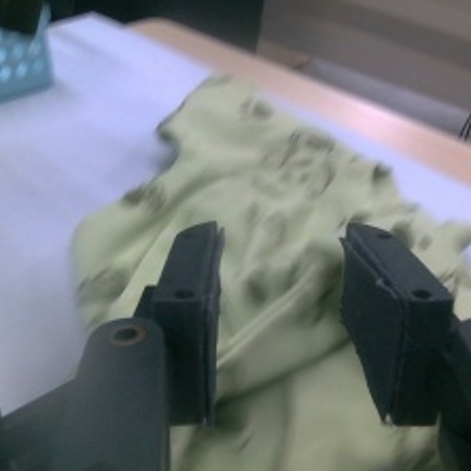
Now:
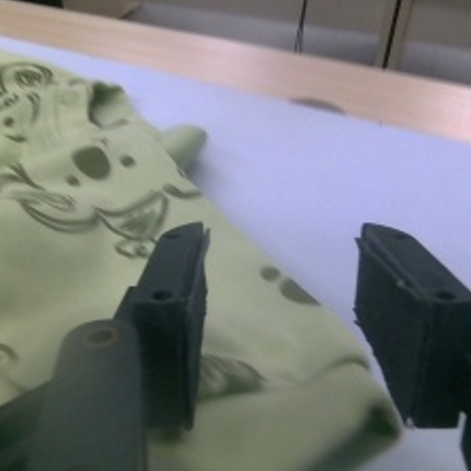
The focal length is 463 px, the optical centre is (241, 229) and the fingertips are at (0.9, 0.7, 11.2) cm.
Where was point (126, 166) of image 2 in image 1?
[421, 247]
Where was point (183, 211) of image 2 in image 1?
[468, 296]
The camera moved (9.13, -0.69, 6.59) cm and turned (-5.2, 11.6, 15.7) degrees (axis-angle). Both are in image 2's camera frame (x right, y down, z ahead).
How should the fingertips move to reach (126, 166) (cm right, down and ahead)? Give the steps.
In image 1: (421, 247)
Lens distortion: small
With the camera's turn undone = (421, 247) rotated by (5.2, -11.6, -15.7) degrees = (314, 171)
Disparity in x = 314 - 126 = 188 px
Pixels from centre = 314 - 241 = 73 px
Depth = (focal length * move right - pixels from centre * move ahead) / disparity = (463 * 9.13 - 73 * 6.59) / 188 = (4227.19 - 481.07) / 188 = 3746.12 / 188 = 19.9 cm
Right of the camera = (x - centre x) * depth / focal length = (126 - 241) * 19.9 / 463 = -4.9 cm
Down from the camera = (y - centre y) * depth / focal length = (166 - 229) * 19.9 / 463 = -2.7 cm
From the fingertips = (right, down, depth) - fingertips = (-4.9, -2.7, 19.9) - (0.9, 0.7, 11.2) = (-5.8, -3.4, 8.7) cm
Would closing now pinch that exact spot? no
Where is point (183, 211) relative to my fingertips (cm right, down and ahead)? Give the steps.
In image 1: (468, 296)
Lens distortion: small
With the camera's turn undone = (468, 296) rotated by (5.2, -11.6, -15.7) degrees = (364, 204)
Disparity in x = 364 - 183 = 181 px
Pixels from centre = 364 - 241 = 123 px
Depth = (focal length * move right - pixels from centre * move ahead) / disparity = (463 * 9.13 - 123 * 6.59) / 181 = (4227.19 - 810.57) / 181 = 3416.62 / 181 = 18.9 cm
Right of the camera = (x - centre x) * depth / focal length = (183 - 241) * 18.9 / 463 = -2.4 cm
Down from the camera = (y - centre y) * depth / focal length = (211 - 229) * 18.9 / 463 = -0.7 cm
From the fingertips = (right, down, depth) - fingertips = (-2.4, -0.7, 18.9) - (0.9, 0.7, 11.2) = (-3.3, -1.4, 7.7) cm
Would closing now pinch that exact spot? no
